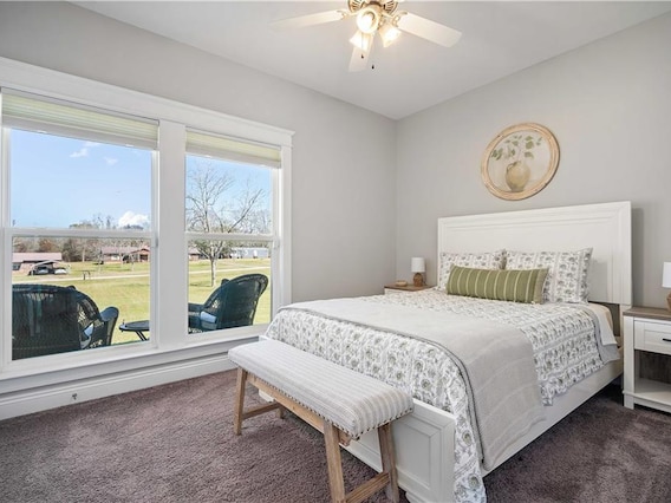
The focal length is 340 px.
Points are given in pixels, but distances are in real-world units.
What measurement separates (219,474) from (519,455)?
1.55 meters

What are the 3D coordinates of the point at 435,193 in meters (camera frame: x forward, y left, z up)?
(4.11, -1.22, 0.71)

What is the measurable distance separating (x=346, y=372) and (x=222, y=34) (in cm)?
280

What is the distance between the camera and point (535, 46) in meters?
2.91

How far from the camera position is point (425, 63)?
3.16m

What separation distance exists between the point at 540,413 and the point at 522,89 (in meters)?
3.02

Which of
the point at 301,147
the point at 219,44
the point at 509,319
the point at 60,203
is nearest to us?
the point at 509,319

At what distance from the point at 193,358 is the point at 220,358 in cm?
24

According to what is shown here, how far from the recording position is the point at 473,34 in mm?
2729

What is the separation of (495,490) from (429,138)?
364 centimetres

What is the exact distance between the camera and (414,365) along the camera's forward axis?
1.51 meters

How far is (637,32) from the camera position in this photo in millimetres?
2629

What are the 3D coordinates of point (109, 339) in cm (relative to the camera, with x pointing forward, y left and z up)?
(267, 175, -68)

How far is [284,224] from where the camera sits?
3495 millimetres

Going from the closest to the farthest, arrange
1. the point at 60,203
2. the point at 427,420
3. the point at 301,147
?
the point at 427,420, the point at 60,203, the point at 301,147

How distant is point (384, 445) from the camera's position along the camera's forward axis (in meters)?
1.49

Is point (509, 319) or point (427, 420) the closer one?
point (427, 420)

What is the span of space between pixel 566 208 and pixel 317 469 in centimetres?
286

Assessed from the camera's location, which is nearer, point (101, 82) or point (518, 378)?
point (518, 378)

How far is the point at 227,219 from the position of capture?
10.6ft

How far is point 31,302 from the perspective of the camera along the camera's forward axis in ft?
7.78

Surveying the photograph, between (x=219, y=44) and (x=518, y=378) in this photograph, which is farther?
(x=219, y=44)

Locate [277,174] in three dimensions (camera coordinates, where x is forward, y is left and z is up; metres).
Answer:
(3.54, 0.60, 0.80)
